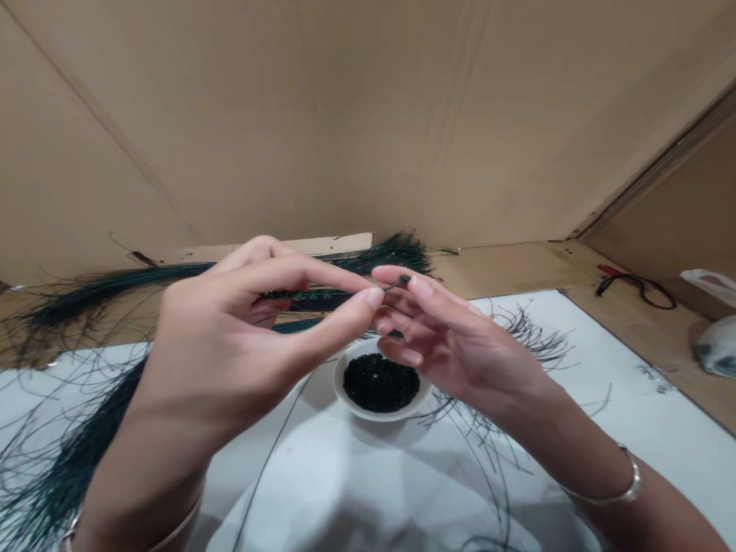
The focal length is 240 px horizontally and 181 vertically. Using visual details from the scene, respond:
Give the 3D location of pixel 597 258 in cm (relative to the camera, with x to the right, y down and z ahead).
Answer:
(52.4, -5.2, 53.5)

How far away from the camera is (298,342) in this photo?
0.309 ft

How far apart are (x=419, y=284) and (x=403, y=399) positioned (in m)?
0.248

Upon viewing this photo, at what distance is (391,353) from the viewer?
148 mm

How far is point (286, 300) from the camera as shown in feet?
0.424

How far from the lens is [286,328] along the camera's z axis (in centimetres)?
39.3

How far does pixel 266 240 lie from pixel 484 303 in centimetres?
41.6

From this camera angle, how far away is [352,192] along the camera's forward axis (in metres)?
0.377

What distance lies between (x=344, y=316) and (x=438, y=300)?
0.187 feet

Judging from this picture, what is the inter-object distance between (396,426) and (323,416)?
0.088 metres

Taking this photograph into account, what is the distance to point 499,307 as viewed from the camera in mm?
428

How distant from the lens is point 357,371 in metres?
0.314

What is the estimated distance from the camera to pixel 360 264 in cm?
45.6

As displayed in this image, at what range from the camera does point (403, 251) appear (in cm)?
46.6

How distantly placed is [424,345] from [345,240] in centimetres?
42.1

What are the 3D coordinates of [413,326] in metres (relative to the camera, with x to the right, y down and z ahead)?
(0.033, 0.050, 0.177)

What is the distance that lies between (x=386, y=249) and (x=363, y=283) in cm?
34.2

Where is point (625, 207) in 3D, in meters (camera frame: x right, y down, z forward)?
(0.535, -0.189, 0.486)
